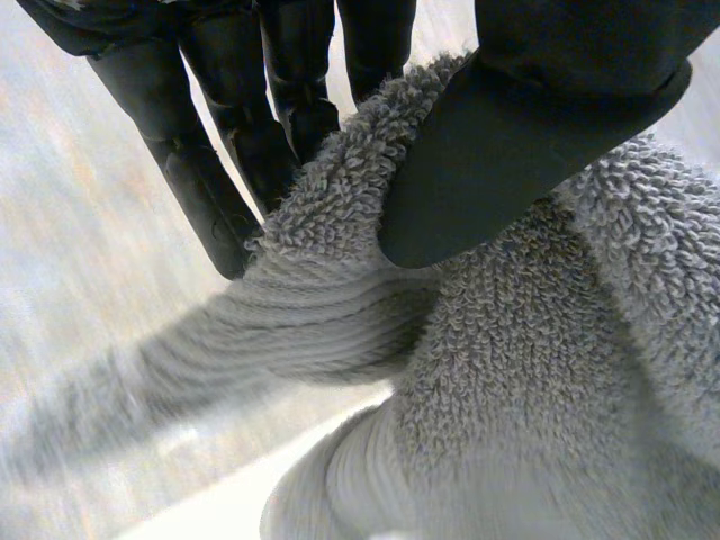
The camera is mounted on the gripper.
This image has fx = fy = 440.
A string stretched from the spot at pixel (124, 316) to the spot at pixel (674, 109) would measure 96.0 centimetres.
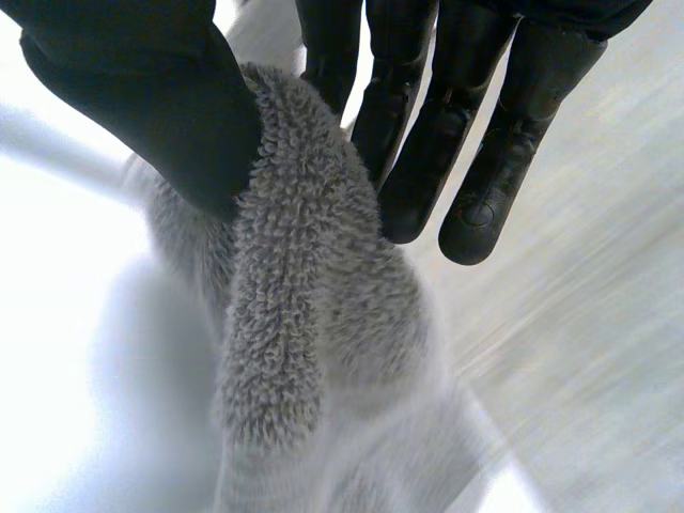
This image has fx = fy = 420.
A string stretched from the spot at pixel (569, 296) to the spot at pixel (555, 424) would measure 18.0 centimetres.
